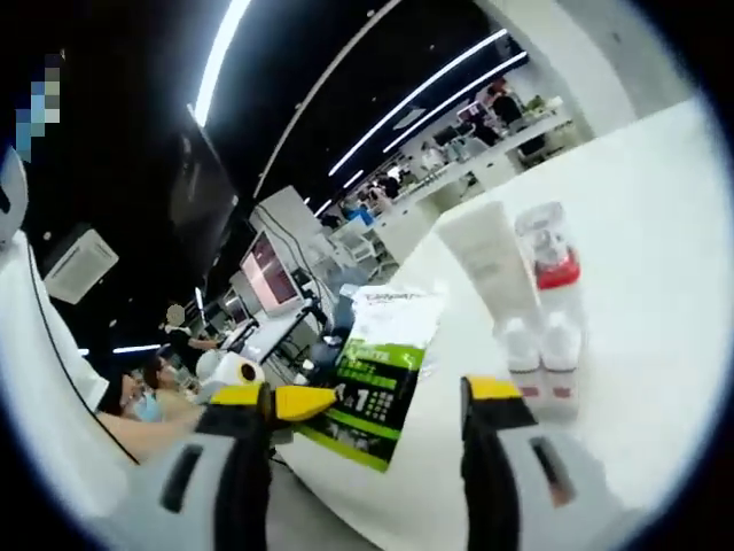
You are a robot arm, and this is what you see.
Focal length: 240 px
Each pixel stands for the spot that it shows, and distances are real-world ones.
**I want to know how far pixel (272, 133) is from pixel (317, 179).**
That's roughly 2.44 m.

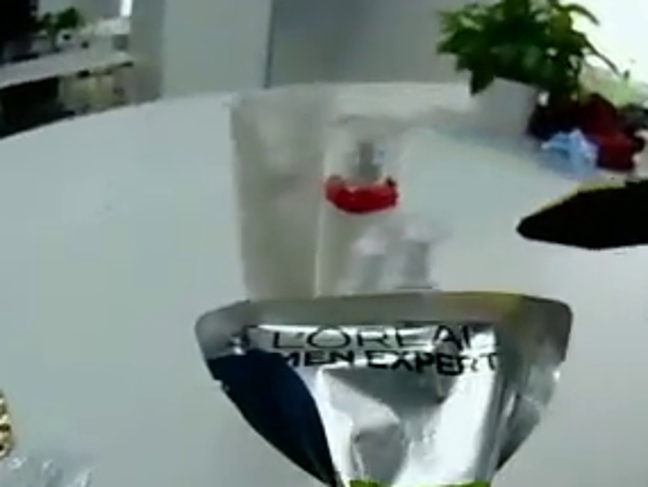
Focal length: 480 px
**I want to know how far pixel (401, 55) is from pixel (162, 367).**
That's roughly 2.77 m.

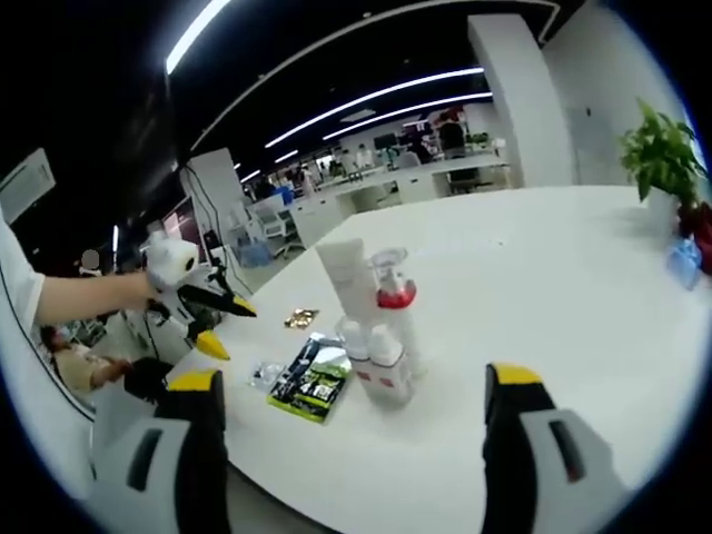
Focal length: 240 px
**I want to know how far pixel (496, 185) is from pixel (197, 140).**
That's roughly 5.16 m.

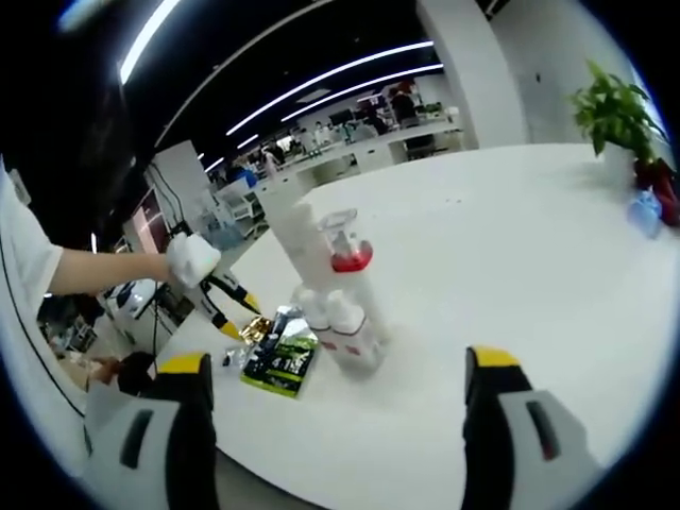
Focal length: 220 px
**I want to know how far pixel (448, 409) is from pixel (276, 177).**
That's roughly 3.02 m.

